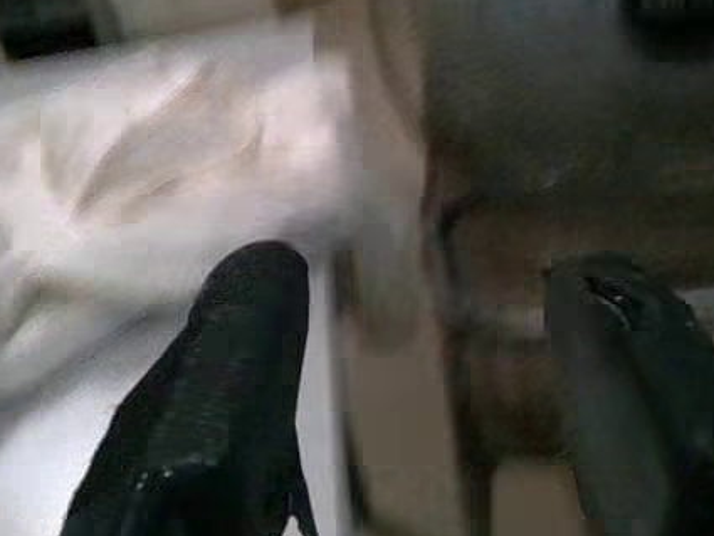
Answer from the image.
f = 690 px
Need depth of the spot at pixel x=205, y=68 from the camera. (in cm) The depth is 35.9cm.
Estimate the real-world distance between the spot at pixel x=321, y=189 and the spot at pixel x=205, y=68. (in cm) I'd say 9.8cm.
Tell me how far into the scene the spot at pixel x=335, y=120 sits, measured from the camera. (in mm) Approximately 391mm.
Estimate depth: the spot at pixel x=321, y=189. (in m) Roughly 0.328m from the viewpoint.
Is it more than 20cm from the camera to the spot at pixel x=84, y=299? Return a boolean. true
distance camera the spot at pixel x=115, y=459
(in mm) 62mm or so.
